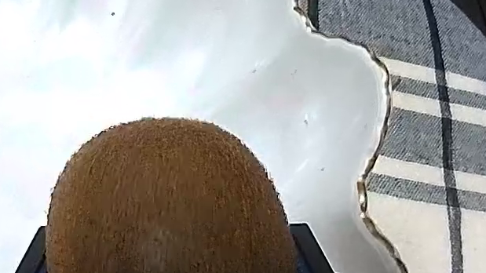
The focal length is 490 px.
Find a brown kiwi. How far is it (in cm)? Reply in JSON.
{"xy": [171, 249], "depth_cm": 8.6}
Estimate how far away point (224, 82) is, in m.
0.174
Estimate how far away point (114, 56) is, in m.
0.200
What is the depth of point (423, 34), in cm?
21.5
